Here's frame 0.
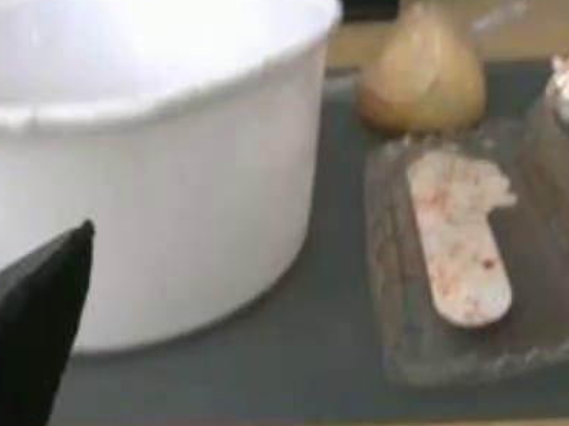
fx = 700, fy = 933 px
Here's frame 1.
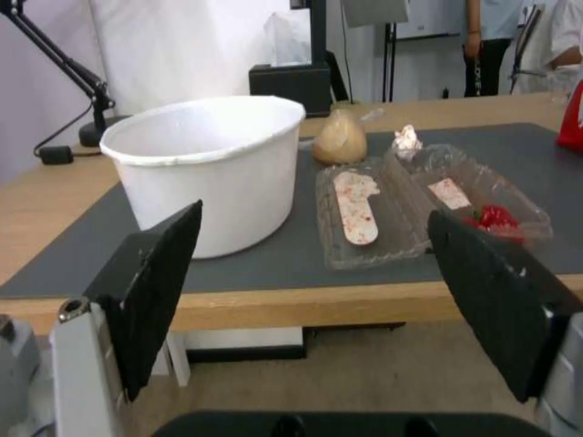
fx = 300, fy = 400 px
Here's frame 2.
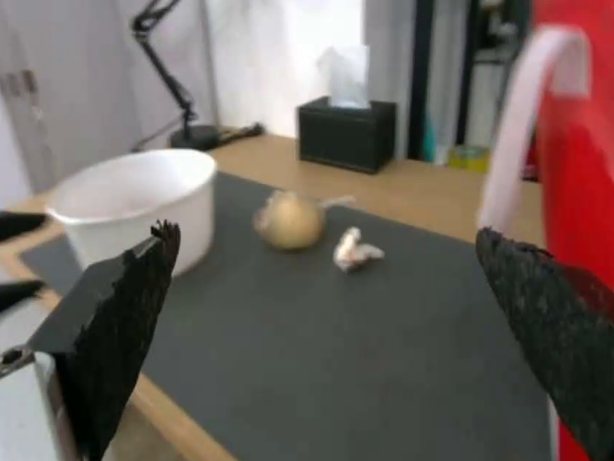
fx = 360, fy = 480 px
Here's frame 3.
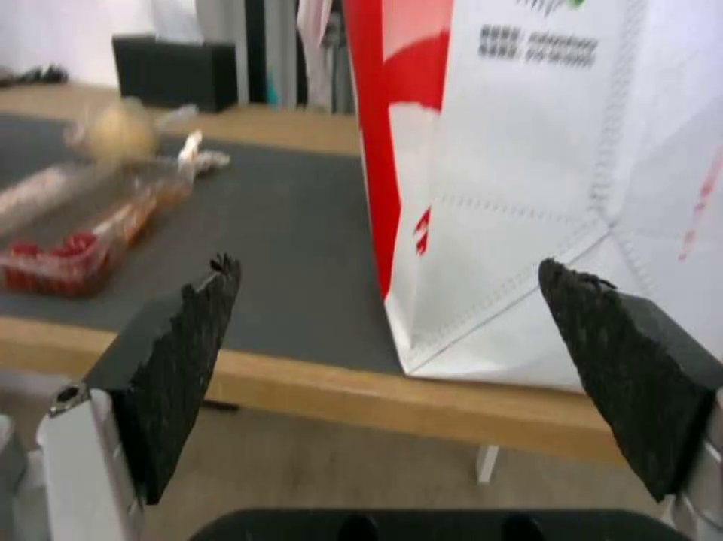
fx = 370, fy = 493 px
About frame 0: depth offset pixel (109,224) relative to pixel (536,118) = -15.1 cm
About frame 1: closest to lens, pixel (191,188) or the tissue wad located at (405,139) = pixel (191,188)
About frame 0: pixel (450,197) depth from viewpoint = 37.1 cm
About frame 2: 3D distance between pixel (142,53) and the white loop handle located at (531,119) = 137.1 cm
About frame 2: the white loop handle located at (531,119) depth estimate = 18.1 cm
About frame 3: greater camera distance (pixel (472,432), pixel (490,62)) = pixel (472,432)
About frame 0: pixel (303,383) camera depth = 28.4 cm
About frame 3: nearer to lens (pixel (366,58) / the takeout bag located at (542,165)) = the takeout bag located at (542,165)
